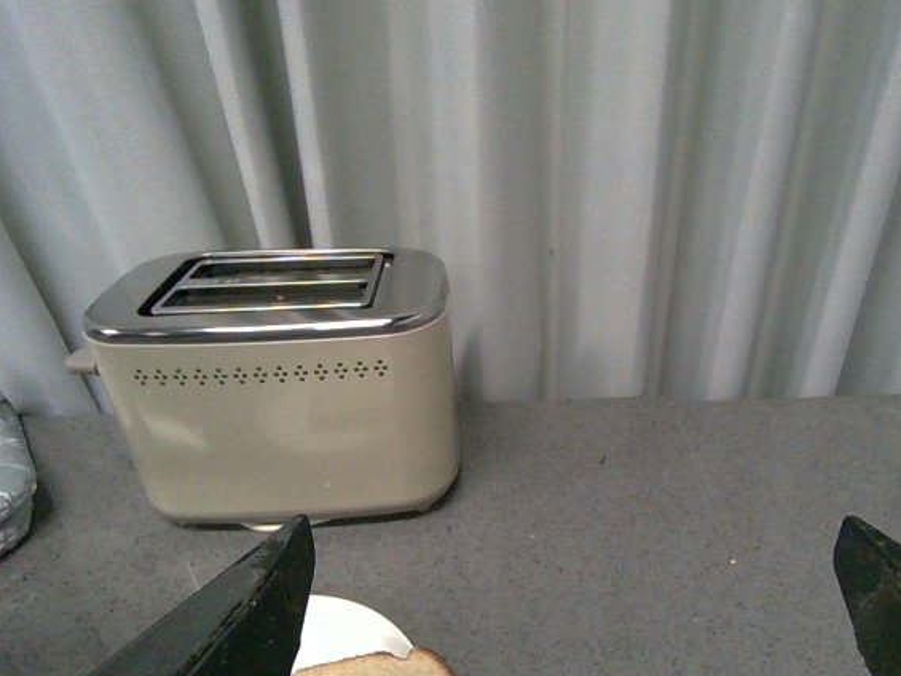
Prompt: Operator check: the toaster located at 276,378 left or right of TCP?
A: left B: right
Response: A

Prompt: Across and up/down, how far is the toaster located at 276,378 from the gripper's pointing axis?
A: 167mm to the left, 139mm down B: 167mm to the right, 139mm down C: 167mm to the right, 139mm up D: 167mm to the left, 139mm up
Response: A

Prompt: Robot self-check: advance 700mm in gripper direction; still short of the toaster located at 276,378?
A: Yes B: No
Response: B

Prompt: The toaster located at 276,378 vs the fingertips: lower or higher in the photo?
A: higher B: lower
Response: A

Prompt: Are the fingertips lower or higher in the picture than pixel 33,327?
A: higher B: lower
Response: B

